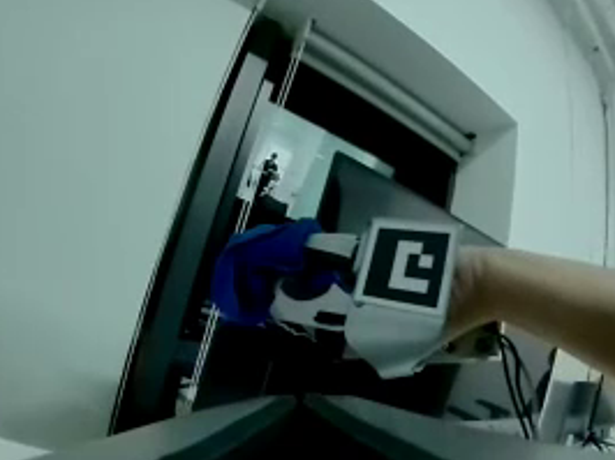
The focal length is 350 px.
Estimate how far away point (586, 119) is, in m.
1.426
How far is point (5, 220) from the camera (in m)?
0.504
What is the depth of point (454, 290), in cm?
18.6
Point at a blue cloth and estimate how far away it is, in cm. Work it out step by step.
Location: (264, 257)
Opposite edges: (219, 315), (296, 223)
Span in the image = sqrt((296 - 219)**2 + (315 - 223)**2) = 120 px
True span ~ 10.2 cm
Depth = focal length * true span / span in the image = 350 * 10.2 / 120 = 29.7 cm
